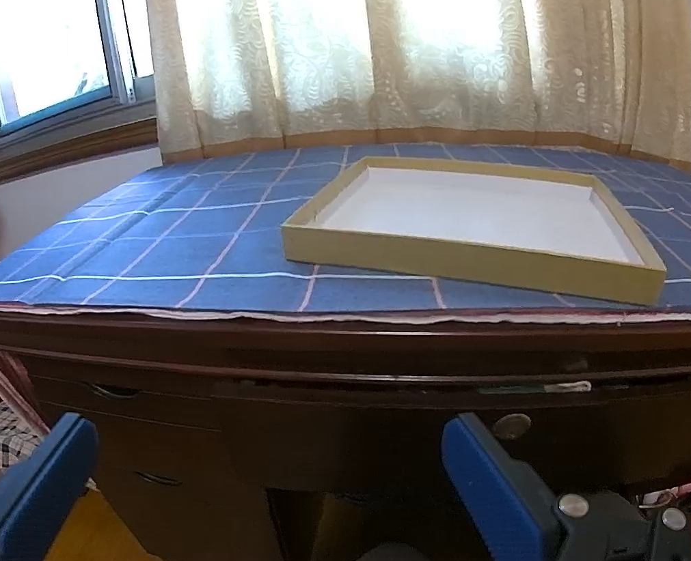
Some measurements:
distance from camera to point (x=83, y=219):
51.9 cm
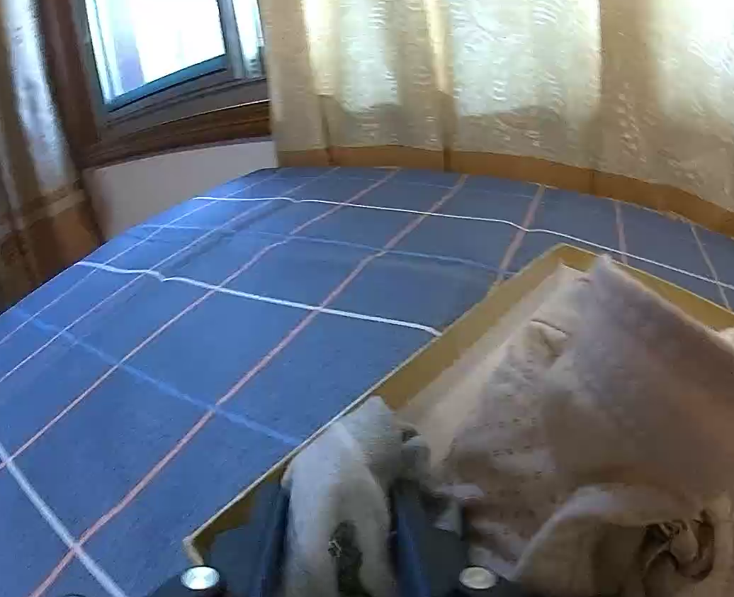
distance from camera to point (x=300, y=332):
24.1 cm
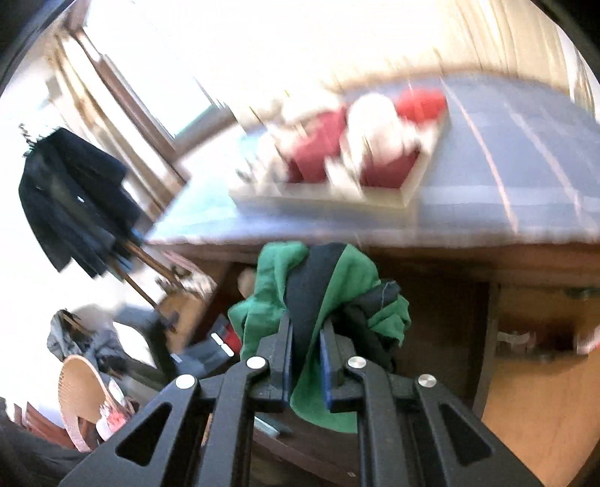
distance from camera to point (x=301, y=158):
25.2 cm
